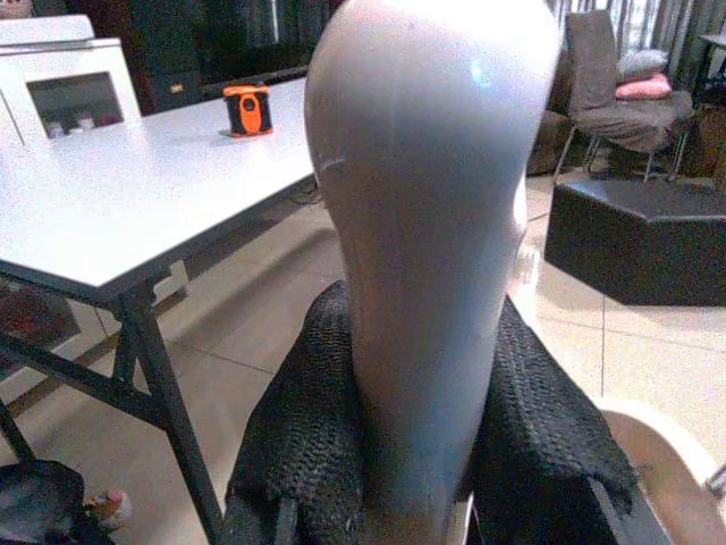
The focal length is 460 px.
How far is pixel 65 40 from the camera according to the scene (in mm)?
1087

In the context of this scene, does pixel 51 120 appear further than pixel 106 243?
Yes

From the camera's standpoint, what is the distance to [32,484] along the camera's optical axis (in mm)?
803

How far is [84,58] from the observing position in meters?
1.151

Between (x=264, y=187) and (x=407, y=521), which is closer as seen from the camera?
(x=407, y=521)

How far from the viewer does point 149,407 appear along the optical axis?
0.553 m

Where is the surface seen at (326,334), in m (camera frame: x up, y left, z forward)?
(-0.009, 0.006, 0.070)

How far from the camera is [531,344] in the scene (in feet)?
0.231

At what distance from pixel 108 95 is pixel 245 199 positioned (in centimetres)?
98.3

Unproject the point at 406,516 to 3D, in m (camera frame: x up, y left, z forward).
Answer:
(-0.036, -0.006, 0.070)

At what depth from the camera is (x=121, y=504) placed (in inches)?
34.38

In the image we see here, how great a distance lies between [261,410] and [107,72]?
1.427 meters

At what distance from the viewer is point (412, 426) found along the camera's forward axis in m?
0.061

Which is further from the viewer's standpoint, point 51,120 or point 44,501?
point 51,120

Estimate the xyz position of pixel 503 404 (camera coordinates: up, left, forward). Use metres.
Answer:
(-0.018, -0.019, 0.063)

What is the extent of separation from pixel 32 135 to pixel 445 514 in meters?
1.329

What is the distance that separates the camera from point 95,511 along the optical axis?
33.58 inches

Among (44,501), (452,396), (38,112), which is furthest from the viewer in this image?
(38,112)

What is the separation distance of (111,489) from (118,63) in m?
1.046

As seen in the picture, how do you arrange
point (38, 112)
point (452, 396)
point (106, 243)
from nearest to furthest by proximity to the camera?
point (452, 396) < point (106, 243) < point (38, 112)

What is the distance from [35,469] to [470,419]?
1.020 metres

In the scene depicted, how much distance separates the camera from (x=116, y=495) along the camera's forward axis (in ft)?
2.890
